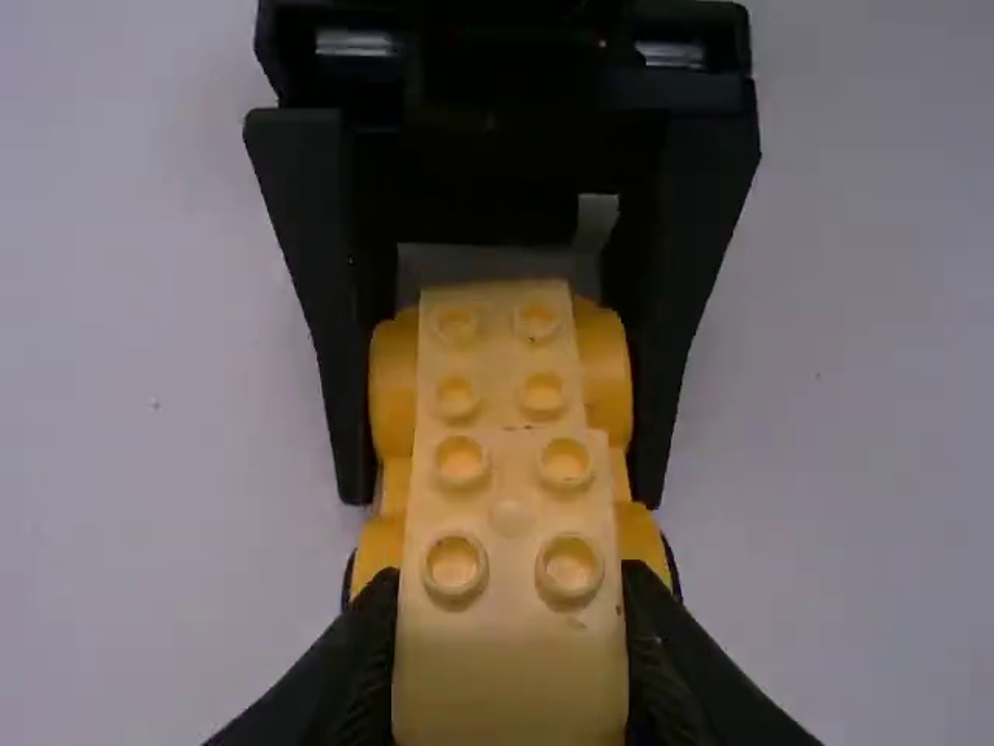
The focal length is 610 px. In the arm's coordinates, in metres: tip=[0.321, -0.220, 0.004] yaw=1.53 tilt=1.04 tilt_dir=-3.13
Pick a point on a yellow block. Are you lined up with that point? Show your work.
Yellow block: at (513, 661)
Spot straight below the gripper: (513, 599)
Gap right in the image ~ 0.000 m
Gap up in the image ~ -0.010 m
Image right, in the arm's axes = (cos(yaw), sin(yaw)) = (cos(1.53), sin(1.53)) = (0.041, 0.999)
Image up, in the arm's axes = (-sin(yaw), cos(yaw)) = (-0.999, 0.041)
Move = gap right * image right + gap up * image up = 0.000 * (0.041, 0.999) + (-0.010) * (-0.999, 0.041) = (0.010, 0.000) m
Goal = tip + move = (0.321, -0.220) + (0.010, 0.000) = (0.331, -0.220) m
Distance to move = sqrt(0.010**2 + 0.000**2) = 0.010 m
Lined up (within 0.02 m)? 0.010 < 0.02, so yes
